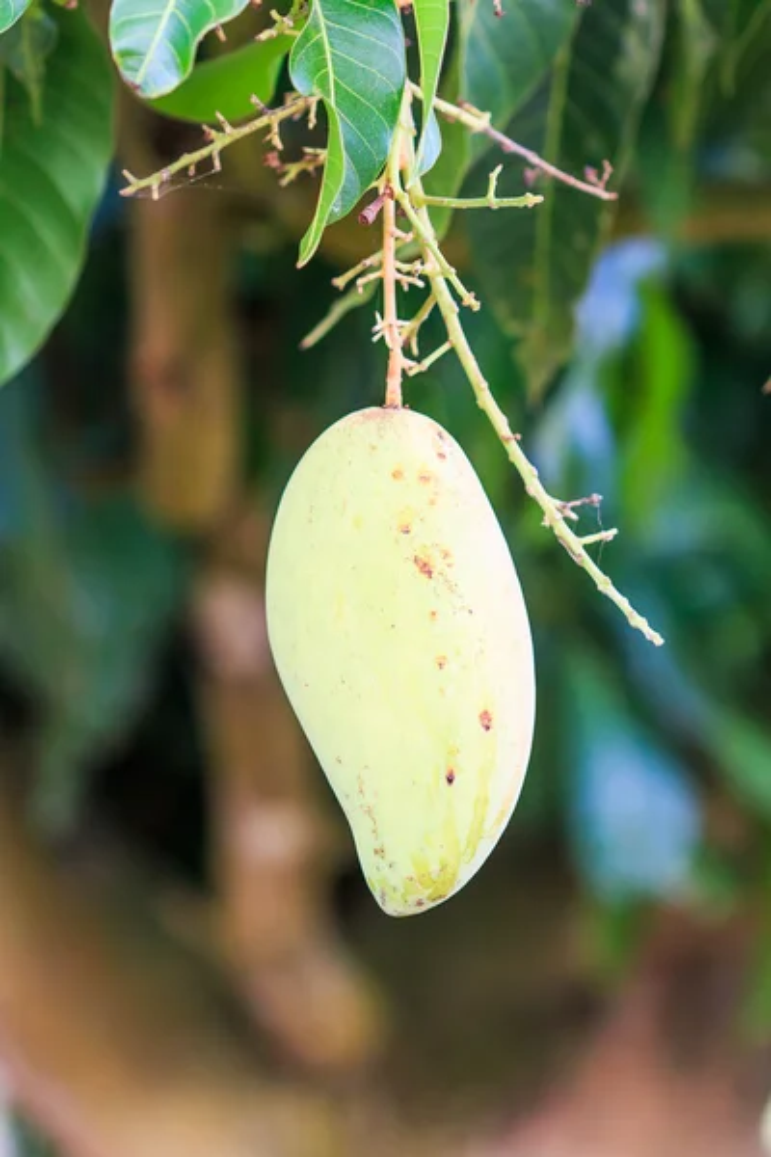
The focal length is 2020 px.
Q: Which is further into the scene, the spot at pixel x=334, y=562 or the green leaf @ x=228, y=83?
A: The green leaf @ x=228, y=83
Q: What's the z-distance of the spot at pixel x=409, y=654 from the camera in inches?
A: Approx. 20.8in
Q: Compared to the spot at pixel x=319, y=511, how much farther from the lens is the spot at pixel x=10, y=234 in inches?
A: Approx. 5.5in
Q: Range to the pale green mango @ x=405, y=648 in inches?
A: Approx. 20.8in
Q: Along the viewing direction, how far away is the fruit stalk @ x=484, y=390 in inches?
A: Approx. 21.3in
Q: Say how far the green leaf @ x=228, y=83 is from the spot at pixel x=10, y=234. Measure in inches.
A: Approx. 3.8in
Q: I need the actual distance from the pale green mango @ x=405, y=648 to the fruit stalk @ x=484, y=390, not the on-screen one. Measure in inches.
A: Approx. 2.9in
Q: How far is it from the spot at pixel x=409, y=654 over to the spot at pixel x=334, y=562 in inches?
A: Approx. 1.2in
